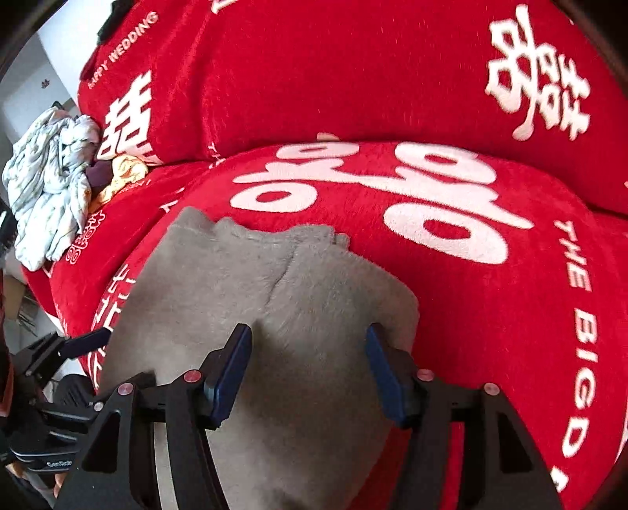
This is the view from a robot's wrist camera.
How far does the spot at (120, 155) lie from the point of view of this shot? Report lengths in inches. 19.5 in
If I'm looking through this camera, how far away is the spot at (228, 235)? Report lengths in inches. 8.0 in
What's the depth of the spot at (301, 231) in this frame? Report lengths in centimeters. 18.3 cm
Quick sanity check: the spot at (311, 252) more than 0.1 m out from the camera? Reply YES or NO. YES
